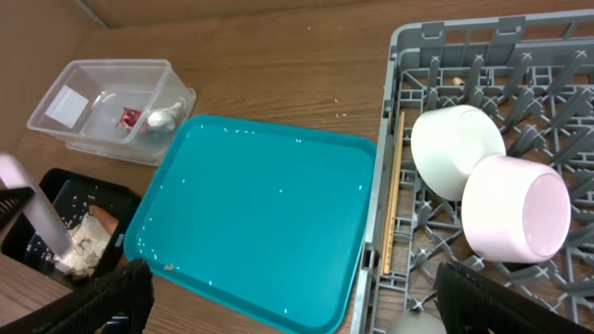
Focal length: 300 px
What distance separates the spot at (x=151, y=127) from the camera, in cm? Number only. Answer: 56.5
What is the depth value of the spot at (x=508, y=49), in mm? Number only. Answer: 433
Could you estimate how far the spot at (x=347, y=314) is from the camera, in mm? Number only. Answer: 393
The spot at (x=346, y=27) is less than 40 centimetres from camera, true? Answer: no
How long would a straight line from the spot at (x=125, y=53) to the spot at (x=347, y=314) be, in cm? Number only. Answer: 86.5
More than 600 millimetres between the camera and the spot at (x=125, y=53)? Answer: yes
